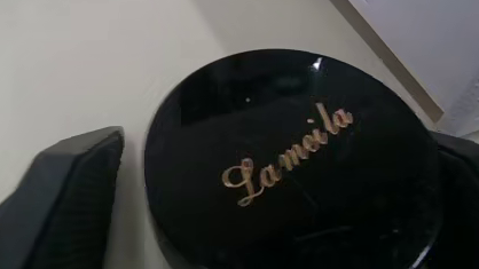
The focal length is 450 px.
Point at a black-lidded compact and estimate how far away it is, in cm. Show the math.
Pixel: (290, 168)
Opposite edges: (150, 208), (437, 186)
Apparent size = sqrt((437 - 150)^2 + (208 - 186)^2) = 288 px
Real size: about 4.5 cm
Depth = focal length * real size / apparent size = 450 * 4.5 / 288 = 7.0 cm
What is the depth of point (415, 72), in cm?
10.9
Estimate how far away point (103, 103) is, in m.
0.118
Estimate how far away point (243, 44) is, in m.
0.134
